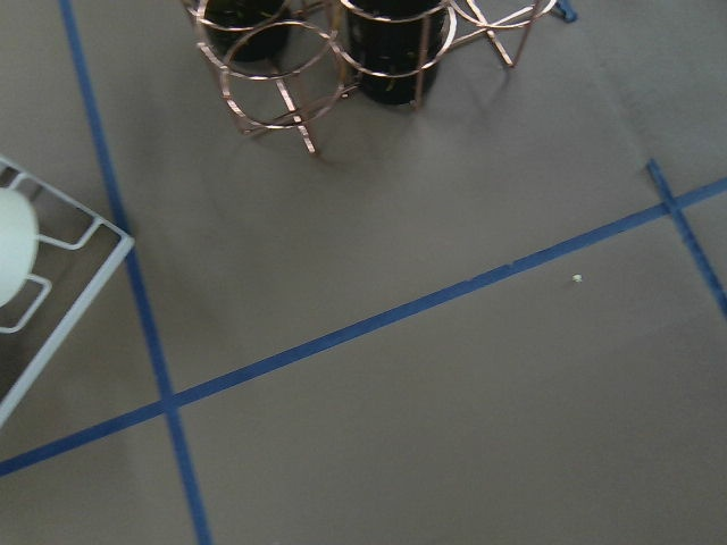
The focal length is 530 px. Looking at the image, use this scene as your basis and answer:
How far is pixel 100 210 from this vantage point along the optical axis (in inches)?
16.31

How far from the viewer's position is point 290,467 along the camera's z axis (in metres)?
0.369

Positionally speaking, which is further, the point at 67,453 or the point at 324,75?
the point at 324,75

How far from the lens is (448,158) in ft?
1.374

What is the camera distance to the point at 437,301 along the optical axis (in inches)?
15.52

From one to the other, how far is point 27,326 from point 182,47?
0.257m

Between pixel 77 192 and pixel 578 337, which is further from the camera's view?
pixel 77 192

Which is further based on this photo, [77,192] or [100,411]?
[77,192]

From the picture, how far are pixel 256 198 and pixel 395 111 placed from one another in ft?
0.435

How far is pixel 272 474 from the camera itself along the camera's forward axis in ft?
1.209

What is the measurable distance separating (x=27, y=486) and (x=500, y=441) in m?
0.334

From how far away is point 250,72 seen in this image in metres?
0.439

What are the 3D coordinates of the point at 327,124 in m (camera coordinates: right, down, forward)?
(-0.029, -0.122, 0.428)

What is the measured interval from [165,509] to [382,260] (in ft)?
0.763

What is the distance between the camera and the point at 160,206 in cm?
41.5

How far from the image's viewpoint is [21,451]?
1.230 ft

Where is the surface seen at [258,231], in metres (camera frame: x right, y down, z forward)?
(-0.082, -0.034, 0.408)

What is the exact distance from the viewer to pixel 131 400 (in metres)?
0.382

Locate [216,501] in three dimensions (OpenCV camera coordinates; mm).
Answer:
(-102, 156, 365)

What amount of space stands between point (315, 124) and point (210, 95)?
91mm

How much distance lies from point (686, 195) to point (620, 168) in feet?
0.176
